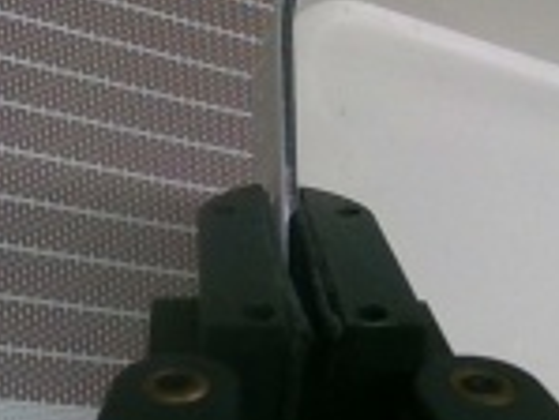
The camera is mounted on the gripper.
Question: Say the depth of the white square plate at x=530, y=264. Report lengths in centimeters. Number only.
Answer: 21

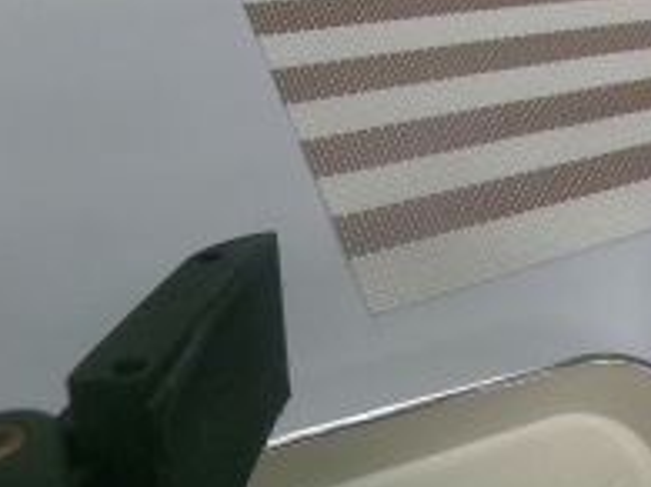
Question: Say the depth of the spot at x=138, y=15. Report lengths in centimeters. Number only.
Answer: 19

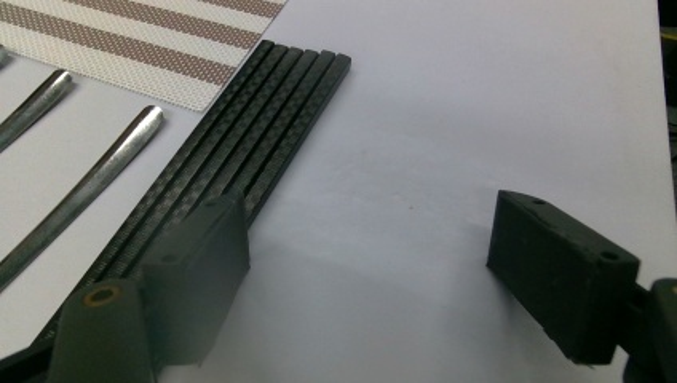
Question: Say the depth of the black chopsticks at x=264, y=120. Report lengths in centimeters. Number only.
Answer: 12

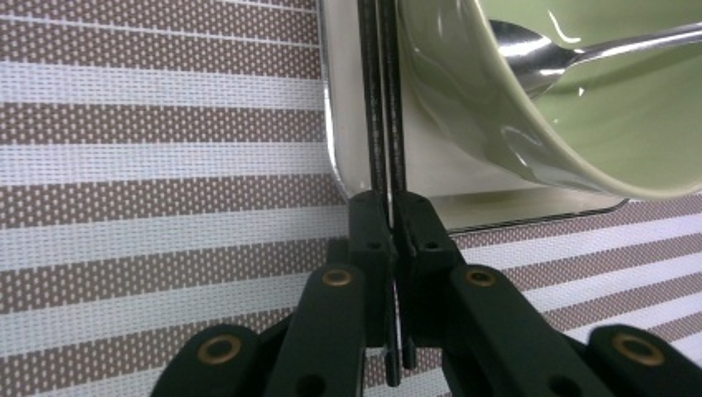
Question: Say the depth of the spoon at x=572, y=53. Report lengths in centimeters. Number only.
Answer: 12

